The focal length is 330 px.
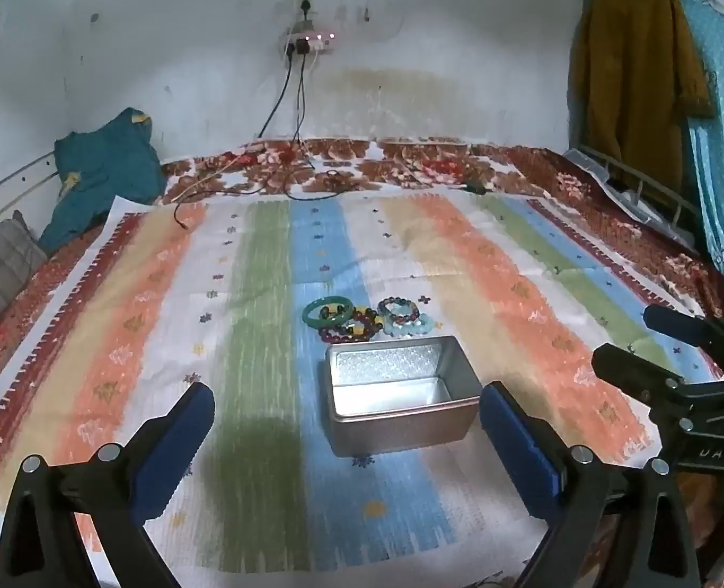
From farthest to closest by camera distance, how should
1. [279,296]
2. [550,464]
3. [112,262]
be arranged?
[112,262] → [279,296] → [550,464]

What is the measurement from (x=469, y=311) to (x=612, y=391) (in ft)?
0.860

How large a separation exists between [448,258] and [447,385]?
0.308 meters

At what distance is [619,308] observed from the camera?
0.503m

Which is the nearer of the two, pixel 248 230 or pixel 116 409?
pixel 116 409

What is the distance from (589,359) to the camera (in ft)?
1.309

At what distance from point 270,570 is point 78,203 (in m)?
0.969

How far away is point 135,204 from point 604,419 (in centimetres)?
112.6

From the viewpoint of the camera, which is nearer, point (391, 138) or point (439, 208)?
point (439, 208)

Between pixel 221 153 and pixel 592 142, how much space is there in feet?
4.928

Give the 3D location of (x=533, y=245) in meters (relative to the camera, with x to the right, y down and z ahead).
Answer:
(0.406, -0.115, 0.690)

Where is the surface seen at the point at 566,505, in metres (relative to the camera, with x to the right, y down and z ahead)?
(0.047, 0.048, 0.051)

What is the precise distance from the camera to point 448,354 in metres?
0.353

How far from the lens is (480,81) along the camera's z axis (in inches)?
39.98

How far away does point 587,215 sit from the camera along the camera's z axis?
90.0 cm

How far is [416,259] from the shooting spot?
1.940ft

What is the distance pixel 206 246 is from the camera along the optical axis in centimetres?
60.7

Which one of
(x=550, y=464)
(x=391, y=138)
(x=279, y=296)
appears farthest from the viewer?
(x=391, y=138)

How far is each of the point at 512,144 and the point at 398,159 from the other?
1.907ft

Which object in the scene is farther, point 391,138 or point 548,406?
point 391,138

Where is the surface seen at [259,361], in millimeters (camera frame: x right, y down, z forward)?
(-125, 83, 383)

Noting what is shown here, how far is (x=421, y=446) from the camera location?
0.979ft

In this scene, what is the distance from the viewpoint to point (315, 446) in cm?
29.7
